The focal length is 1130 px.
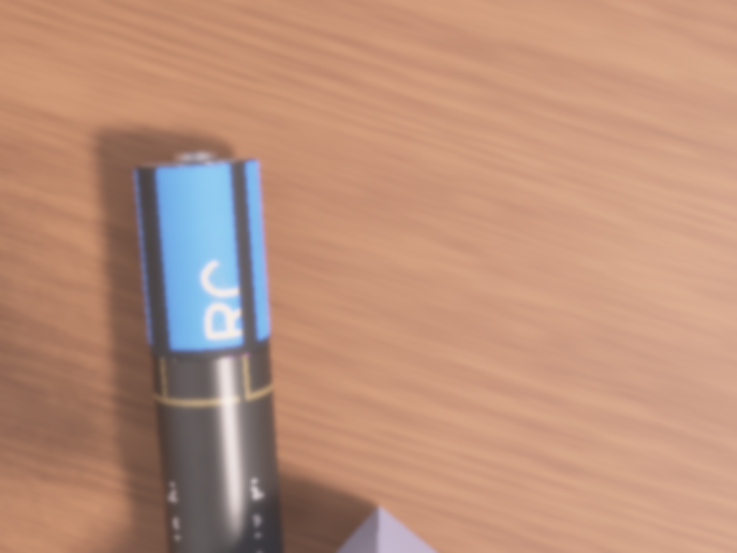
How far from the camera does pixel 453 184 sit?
0.17m

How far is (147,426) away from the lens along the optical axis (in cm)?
18.2

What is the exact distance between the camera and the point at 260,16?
0.565 ft

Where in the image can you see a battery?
(211, 372)

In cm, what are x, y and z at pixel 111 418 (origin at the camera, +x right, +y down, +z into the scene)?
(-4.2, 2.3, 18.2)

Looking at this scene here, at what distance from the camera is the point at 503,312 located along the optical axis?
17.8 centimetres

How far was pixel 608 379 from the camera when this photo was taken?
179 millimetres

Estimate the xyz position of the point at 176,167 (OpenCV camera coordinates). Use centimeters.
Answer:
(-2.7, -1.5, 15.7)

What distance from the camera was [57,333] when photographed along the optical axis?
18.0 centimetres

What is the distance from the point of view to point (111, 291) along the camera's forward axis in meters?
0.18

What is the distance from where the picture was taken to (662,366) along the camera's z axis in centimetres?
17.9
